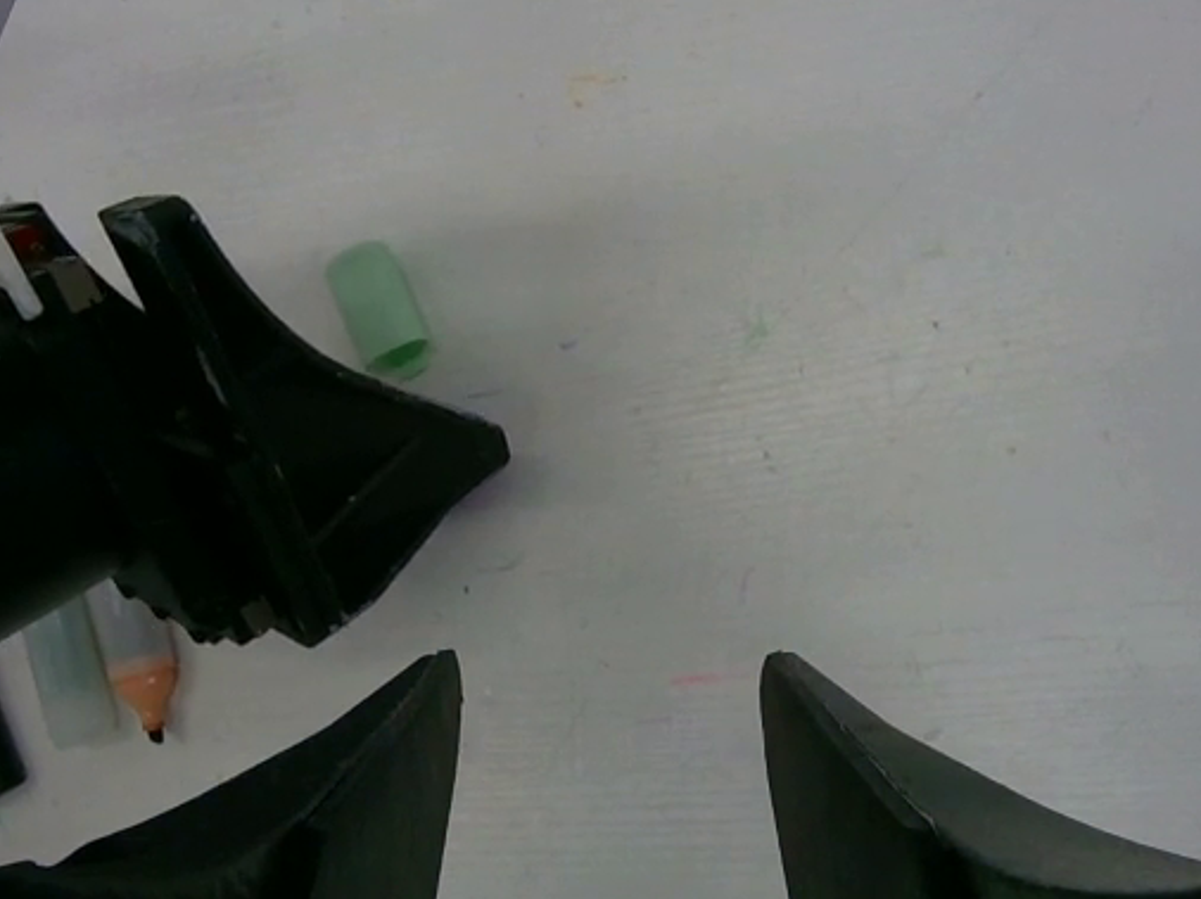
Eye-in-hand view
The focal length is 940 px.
Quick check: width of the green cap?
[A] 23 mm [B] 42 mm
A
What's the end-to-end length of the green cap?
[A] 46 mm [B] 68 mm
A
